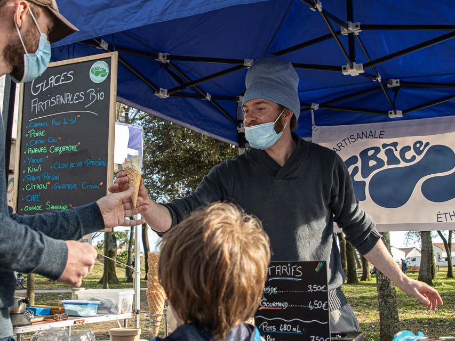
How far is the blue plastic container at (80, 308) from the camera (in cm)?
449.6
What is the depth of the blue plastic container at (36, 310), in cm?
440.6
